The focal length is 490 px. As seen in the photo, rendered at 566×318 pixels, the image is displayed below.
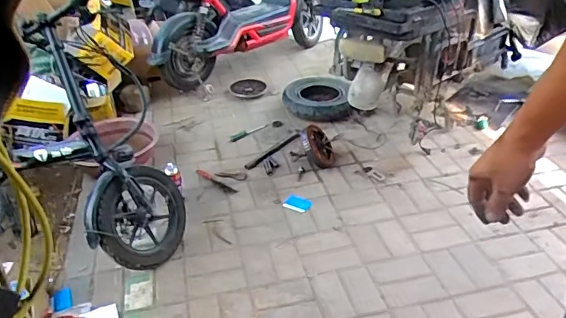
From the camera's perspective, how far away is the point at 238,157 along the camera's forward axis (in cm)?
220.7

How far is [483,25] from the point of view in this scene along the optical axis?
6.877ft

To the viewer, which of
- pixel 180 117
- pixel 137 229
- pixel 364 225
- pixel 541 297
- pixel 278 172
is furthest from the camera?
pixel 180 117

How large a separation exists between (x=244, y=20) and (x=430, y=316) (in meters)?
1.874

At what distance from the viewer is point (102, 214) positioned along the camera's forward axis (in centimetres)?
152.6

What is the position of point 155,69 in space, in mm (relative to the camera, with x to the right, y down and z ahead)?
(-675, -473, 2579)

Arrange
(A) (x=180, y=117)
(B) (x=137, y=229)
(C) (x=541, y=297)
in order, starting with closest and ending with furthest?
1. (C) (x=541, y=297)
2. (B) (x=137, y=229)
3. (A) (x=180, y=117)

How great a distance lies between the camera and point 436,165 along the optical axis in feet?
6.805

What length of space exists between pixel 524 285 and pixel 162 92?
2134mm

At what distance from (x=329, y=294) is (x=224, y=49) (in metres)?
1.577

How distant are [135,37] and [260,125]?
3.159 ft

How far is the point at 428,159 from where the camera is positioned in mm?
2109

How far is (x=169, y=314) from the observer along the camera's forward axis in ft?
4.902

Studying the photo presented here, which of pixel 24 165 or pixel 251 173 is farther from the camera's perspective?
pixel 251 173

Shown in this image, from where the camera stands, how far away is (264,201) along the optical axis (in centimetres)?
197.3

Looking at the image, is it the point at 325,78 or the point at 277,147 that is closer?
the point at 277,147

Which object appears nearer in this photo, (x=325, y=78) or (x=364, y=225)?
(x=364, y=225)

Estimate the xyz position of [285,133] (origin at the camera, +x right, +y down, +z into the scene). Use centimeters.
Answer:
(1.2, -12.3, 234.8)

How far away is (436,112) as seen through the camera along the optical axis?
229.2 centimetres

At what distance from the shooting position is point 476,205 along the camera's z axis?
633 mm

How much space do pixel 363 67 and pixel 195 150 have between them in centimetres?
95.3

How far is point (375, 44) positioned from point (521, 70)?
1.330 meters

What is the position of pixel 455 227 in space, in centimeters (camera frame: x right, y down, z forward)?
(61.5, 24.4, 173.6)
